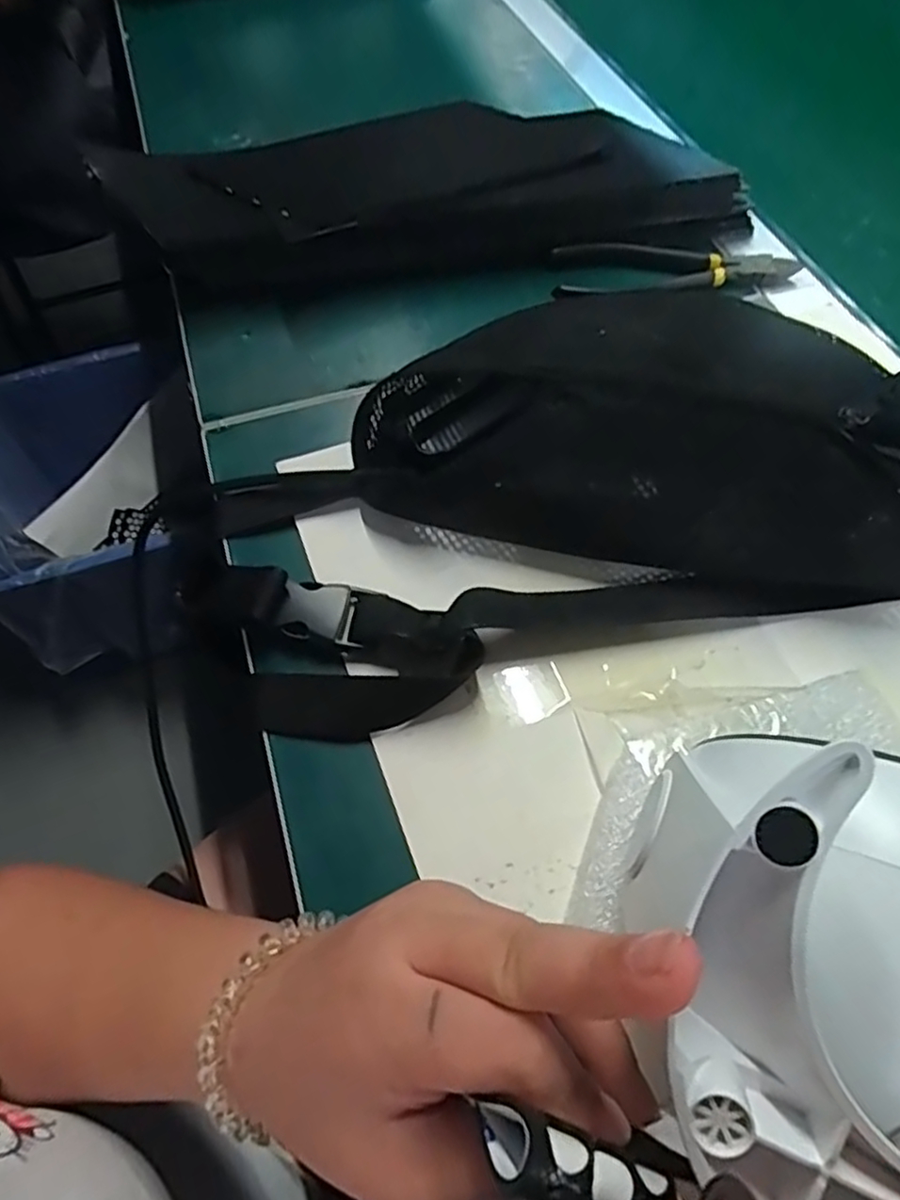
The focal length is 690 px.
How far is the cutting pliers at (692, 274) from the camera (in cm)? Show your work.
Edge pixels: (557, 286), (795, 275)
Real size across the line of sight ≈ 14.9 cm
Size in the image = √((795 - 557)² + (286 - 275)²) = 238 px
Distance from the camera = focal length × real size / size in the image = 690 × 14.9 / 238 = 43.2 cm
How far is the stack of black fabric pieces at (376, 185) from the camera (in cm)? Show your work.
Edge pixels: (138, 228), (727, 164)
Real size across the line of sight ≈ 38.1 cm
Size in the image = √((727 - 138)² + (228 - 164)²) = 592 px
Distance from the camera = focal length × real size / size in the image = 690 × 38.1 / 592 = 44.4 cm
